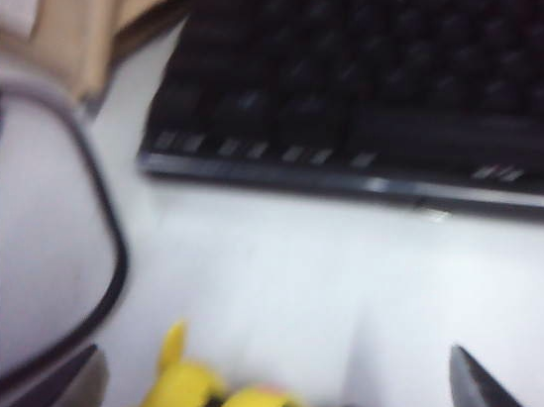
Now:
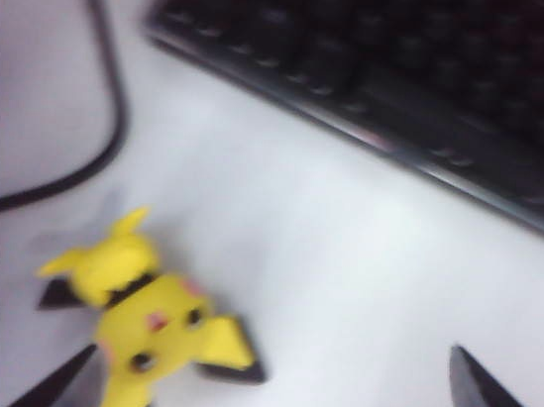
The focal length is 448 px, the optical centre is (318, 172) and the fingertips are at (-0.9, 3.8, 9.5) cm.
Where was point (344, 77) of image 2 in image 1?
[334, 131]
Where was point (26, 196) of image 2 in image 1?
[30, 367]
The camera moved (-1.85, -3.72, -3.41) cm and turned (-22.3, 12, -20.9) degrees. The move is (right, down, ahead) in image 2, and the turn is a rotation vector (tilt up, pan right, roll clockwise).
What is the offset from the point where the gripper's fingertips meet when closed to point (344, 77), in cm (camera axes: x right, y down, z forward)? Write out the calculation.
In image 1: (334, 131)
Lens distortion: small
Corrected for the turn = (334, 131) rotated by (22.3, -12, 20.9) degrees = (287, -68)
Parallax in y = -68 - 77 = -145 px
Pixels from centre = -68 - 172 = -240 px
Depth = (focal length * move down - pixels from centre * move ahead) / parallax = (448 * (-3.72) - (-240) * (-3.41)) / (-145) = (-1666.56 - 818.4) / (-145) = -2484.96 / (-145) = 17.1 cm
Right of the camera = (x - centre x) * depth / focal length = (344 - 318) * 17.1 / 448 = 1.0 cm
Down from the camera = (y - centre y) * depth / focal length = (77 - 172) * 17.1 / 448 = -3.6 cm
Offset = (right, down, depth) - fingertips = (1.0, -3.6, 17.1) - (-0.9, 3.8, 9.5) = (1.9, -7.4, 7.6) cm
Between the fingers? no
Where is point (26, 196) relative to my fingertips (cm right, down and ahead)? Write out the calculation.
In image 1: (30, 367)
Lens distortion: small
Corrected for the turn = (30, 367) rotated by (22.3, -12, 20.9) degrees = (-133, 56)
Parallax in x = -133 - 26 = -159 px
Pixels from centre = -133 - 318 = -451 px
Depth = (focal length * move right - pixels from centre * move ahead) / parallax = (448 * (-1.85) - (-451) * (-3.41)) / (-159) = (-828.8 - 1537.91) / (-159) = -2366.71 / (-159) = 14.9 cm
Right of the camera = (x - centre x) * depth / focal length = (26 - 318) * 14.9 / 448 = -9.7 cm
Down from the camera = (y - centre y) * depth / focal length = (196 - 172) * 14.9 / 448 = 0.8 cm
Offset = (right, down, depth) - fingertips = (-9.7, 0.8, 14.9) - (-0.9, 3.8, 9.5) = (-8.8, -3.0, 5.4) cm
Between the fingers? no
